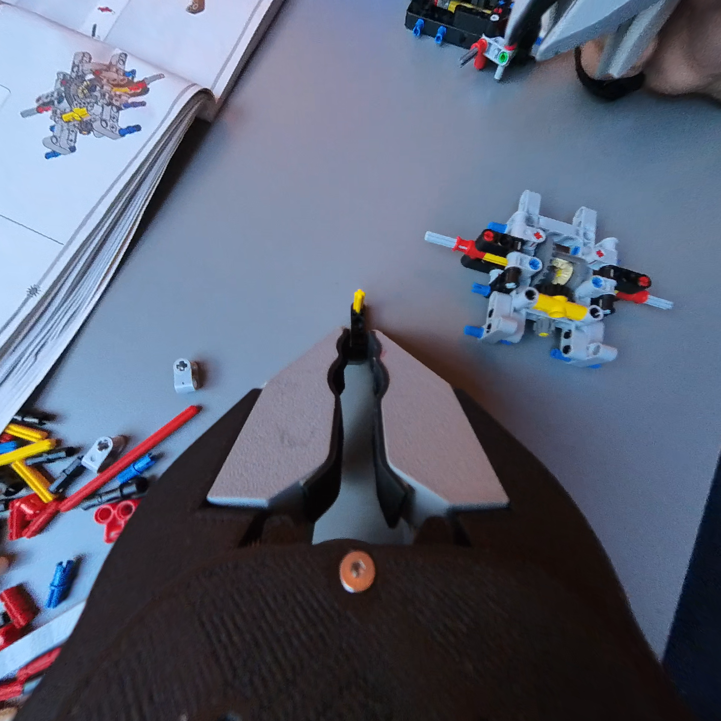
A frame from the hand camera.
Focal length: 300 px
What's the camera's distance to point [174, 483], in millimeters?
68 millimeters
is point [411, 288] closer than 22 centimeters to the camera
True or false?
true
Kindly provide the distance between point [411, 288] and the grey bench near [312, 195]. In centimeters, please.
8.0 centimeters
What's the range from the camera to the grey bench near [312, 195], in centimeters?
17.5 centimeters
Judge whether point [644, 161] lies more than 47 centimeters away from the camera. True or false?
false
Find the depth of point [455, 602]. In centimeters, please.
4.6 centimeters
